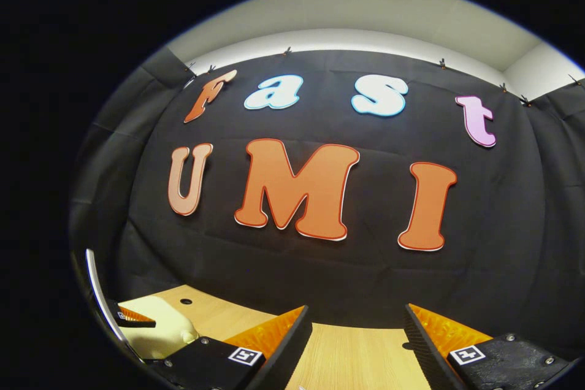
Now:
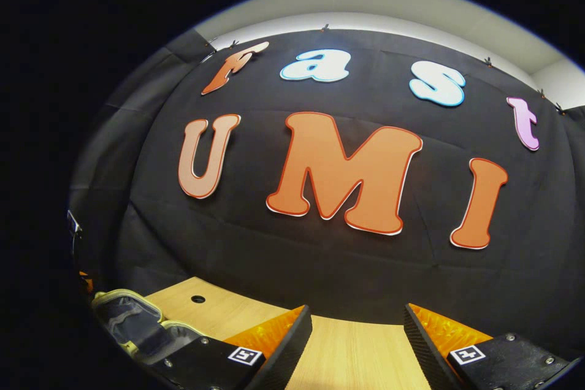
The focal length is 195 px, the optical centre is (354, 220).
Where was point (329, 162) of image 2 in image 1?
[280, 180]
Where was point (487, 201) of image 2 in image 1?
[435, 202]
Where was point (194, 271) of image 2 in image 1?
[184, 279]
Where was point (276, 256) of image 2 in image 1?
[246, 262]
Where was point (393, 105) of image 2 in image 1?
[336, 122]
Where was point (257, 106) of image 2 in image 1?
[226, 134]
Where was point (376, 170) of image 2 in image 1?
[319, 184]
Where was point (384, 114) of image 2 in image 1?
[327, 132]
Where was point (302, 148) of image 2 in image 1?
[258, 170]
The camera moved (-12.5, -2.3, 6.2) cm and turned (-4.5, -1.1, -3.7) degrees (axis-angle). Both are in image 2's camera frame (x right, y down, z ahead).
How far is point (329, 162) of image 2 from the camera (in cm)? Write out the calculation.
Same point in image 1: (280, 180)
Lens distortion: too large to triangulate
Estimated depth ≈ 42.6 cm
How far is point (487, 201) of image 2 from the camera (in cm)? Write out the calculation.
Same point in image 1: (435, 202)
Lens distortion: too large to triangulate
Estimated depth ≈ 45.7 cm
